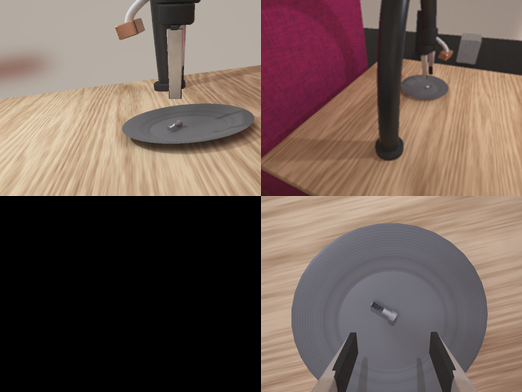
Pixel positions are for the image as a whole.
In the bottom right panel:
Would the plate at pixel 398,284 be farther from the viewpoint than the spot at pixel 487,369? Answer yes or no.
no
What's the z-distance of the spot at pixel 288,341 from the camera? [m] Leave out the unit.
0.179
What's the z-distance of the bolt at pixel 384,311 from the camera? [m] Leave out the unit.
0.163
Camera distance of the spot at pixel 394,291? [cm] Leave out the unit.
16.9
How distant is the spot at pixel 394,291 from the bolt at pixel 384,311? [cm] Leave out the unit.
2.6
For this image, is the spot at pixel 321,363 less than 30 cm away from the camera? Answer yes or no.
yes
